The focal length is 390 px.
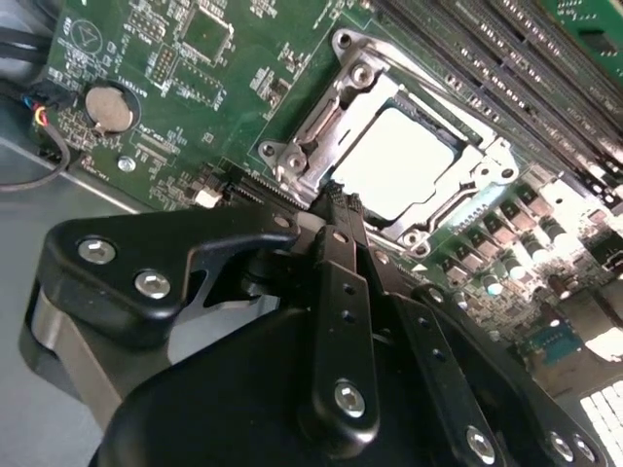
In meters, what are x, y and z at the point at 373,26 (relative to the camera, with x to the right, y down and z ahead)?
(0.024, -0.077, 0.145)

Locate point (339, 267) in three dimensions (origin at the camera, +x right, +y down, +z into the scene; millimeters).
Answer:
(8, 9, 100)

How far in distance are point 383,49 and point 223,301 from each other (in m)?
0.112

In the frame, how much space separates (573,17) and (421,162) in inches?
2.76

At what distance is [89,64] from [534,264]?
23.3cm

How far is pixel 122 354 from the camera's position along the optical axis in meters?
0.067

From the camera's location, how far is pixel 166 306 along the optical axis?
0.068 metres

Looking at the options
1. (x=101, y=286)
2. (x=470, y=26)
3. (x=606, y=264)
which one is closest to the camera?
(x=101, y=286)

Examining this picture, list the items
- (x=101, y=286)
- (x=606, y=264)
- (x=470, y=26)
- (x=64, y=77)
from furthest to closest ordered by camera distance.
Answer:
(x=606, y=264) > (x=64, y=77) > (x=470, y=26) > (x=101, y=286)

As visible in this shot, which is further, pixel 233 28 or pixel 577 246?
pixel 577 246

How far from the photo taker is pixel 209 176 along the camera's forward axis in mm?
174

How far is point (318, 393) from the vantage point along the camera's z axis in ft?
0.200

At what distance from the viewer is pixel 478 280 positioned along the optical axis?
21.3 centimetres

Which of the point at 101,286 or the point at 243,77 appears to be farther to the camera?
the point at 243,77

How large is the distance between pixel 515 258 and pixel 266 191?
0.438ft

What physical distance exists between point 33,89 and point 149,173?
0.181ft

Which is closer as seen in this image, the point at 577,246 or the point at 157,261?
the point at 157,261

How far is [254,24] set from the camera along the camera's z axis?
147 mm

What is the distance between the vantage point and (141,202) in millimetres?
197

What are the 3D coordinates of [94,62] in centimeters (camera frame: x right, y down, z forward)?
(-8.9, -7.0, 15.8)

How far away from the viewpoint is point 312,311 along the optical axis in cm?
8.4

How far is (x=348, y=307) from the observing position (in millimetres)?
86

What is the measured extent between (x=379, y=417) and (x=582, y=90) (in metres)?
0.157
